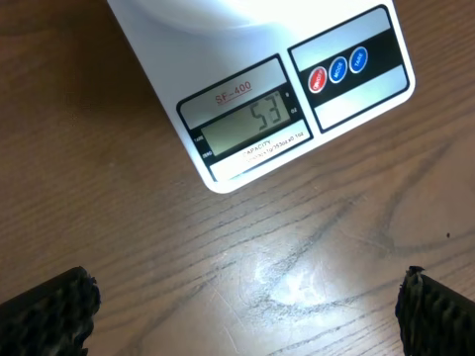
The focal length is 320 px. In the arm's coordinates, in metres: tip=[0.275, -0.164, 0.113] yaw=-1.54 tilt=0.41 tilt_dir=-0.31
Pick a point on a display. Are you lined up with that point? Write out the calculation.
Display: at (263, 115)
Where the gripper would land: (224, 216)
Error right in the image ≈ 0.022 m
Error up in the image ≈ 0.065 m
Image right, in the arm's axes = (cos(yaw), sin(yaw)) = (cos(-1.54), sin(-1.54)) = (0.031, -1.000)
Image up, in the arm's axes = (-sin(yaw), cos(yaw)) = (1.000, 0.031)
Move = error right × image right + error up × image up = 0.022 × (0.031, -1.000) + 0.065 × (1.000, 0.031) = (0.066, -0.020) m
New position = tip + move = (0.275, -0.164) + (0.066, -0.020) = (0.341, -0.184) m
Length of the move = √(0.066² + (-0.020)²) = 0.069 m
Lined up (within 0.02 m)? 0.069 ≥ 0.02, so no
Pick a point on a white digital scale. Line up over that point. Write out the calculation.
White digital scale: at (274, 72)
Where the gripper would land: (224, 216)
Error right in the image ≈ 0.028 m
Error up in the image ≈ 0.089 m
Image right, in the arm's axes = (cos(yaw), sin(yaw)) = (cos(-1.54), sin(-1.54)) = (0.031, -1.000)
Image up, in the arm's axes = (-sin(yaw), cos(yaw)) = (1.000, 0.031)
Move = error right × image right + error up × image up = 0.028 × (0.031, -1.000) + 0.089 × (1.000, 0.031) = (0.090, -0.025) m
New position = tip + move = (0.275, -0.164) + (0.090, -0.025) = (0.365, -0.189) m
Length of the move = √(0.090² + (-0.025)²) = 0.093 m
Already lined up (within 0.02 m)? 0.093 ≥ 0.02, so no
